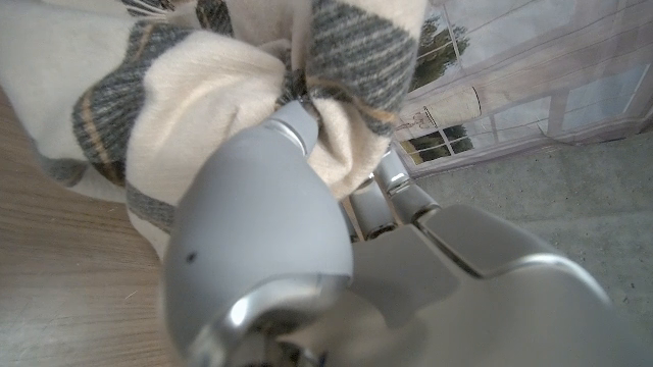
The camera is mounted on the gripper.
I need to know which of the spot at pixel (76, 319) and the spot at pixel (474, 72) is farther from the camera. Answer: The spot at pixel (474, 72).
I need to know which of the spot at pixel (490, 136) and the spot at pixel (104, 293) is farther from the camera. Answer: The spot at pixel (490, 136).
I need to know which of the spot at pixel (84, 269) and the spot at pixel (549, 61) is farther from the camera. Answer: The spot at pixel (549, 61).
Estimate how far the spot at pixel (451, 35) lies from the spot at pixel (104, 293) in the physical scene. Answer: Approximately 60.6 cm.
